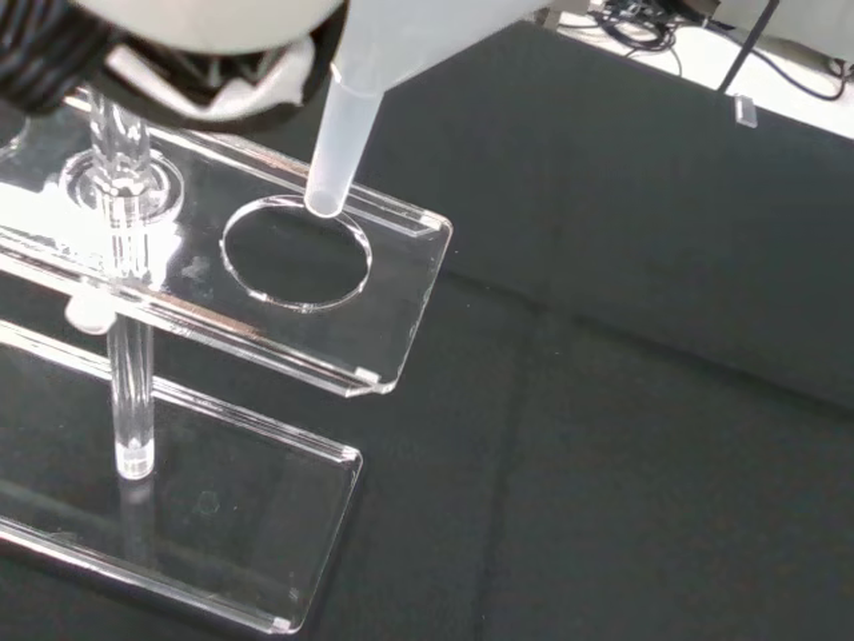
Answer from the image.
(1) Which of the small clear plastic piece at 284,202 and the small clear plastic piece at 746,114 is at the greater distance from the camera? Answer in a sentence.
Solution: Looking at the small clear plastic piece at 284,202 and the small clear plastic piece at 746,114, the one further back is the small clear plastic piece at 746,114.
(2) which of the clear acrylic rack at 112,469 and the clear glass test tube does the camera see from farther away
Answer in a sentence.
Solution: Depth comparison of the clear acrylic rack at 112,469 and the clear glass test tube: the farther is the clear acrylic rack.
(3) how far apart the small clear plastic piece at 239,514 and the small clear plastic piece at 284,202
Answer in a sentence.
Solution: Going straight from the small clear plastic piece at 239,514 to the small clear plastic piece at 284,202 covers 18.7 cm.
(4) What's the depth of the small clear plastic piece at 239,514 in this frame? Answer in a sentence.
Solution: The z-distance from the camera to the small clear plastic piece at 239,514 is 38.4 cm.
